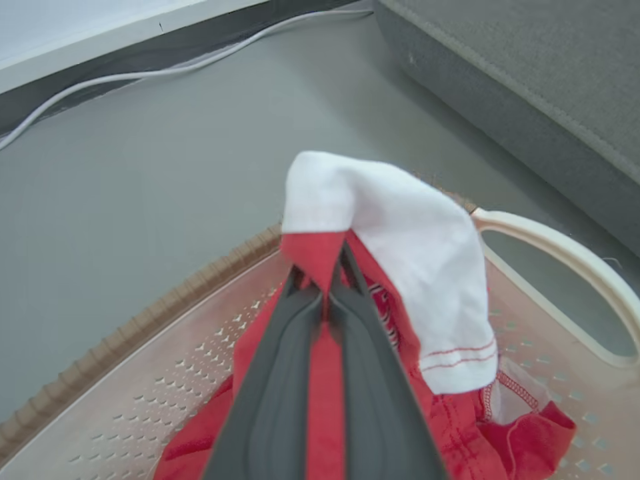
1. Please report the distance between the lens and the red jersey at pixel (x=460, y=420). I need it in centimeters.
Roughly 18.8 cm
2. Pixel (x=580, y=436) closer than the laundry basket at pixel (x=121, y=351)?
No
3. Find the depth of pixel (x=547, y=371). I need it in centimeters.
Roughly 19.3 cm
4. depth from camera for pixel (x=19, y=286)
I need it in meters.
Roughly 0.245 m
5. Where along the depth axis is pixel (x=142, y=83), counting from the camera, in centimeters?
Roughly 36.9 cm
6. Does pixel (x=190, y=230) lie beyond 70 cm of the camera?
No
